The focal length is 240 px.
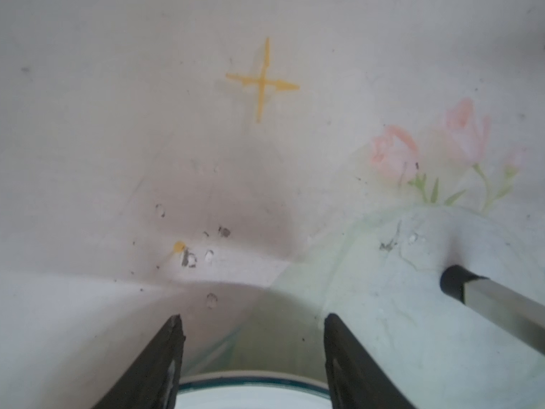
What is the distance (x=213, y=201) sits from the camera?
0.338 ft

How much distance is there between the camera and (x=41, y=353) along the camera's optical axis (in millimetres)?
99

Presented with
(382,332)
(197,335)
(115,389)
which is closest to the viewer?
(115,389)

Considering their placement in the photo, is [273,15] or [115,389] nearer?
[115,389]

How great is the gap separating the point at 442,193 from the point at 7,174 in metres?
0.190

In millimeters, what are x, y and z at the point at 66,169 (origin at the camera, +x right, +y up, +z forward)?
(-81, 13, 88)

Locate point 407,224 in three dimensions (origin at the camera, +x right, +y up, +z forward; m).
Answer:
(0.066, -0.009, 0.125)

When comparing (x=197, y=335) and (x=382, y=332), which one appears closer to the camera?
(x=197, y=335)

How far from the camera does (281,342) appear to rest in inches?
4.84

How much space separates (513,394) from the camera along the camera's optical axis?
0.161 meters

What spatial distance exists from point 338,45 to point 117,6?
8.8 centimetres

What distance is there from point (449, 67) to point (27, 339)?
21.7 centimetres

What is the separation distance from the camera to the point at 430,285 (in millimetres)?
134

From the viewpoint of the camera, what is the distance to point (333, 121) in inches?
4.24

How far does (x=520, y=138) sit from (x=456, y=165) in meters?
0.037

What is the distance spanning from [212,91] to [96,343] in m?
0.114

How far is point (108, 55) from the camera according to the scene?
0.085m

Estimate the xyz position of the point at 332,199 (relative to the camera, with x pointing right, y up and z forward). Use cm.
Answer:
(2.7, 0.2, 11.4)

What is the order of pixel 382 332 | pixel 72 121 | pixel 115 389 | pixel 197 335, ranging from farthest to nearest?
pixel 382 332 → pixel 197 335 → pixel 72 121 → pixel 115 389

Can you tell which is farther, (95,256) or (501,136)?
(501,136)

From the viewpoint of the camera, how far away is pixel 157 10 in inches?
3.37

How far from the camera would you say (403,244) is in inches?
4.97

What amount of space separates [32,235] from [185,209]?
0.061 metres
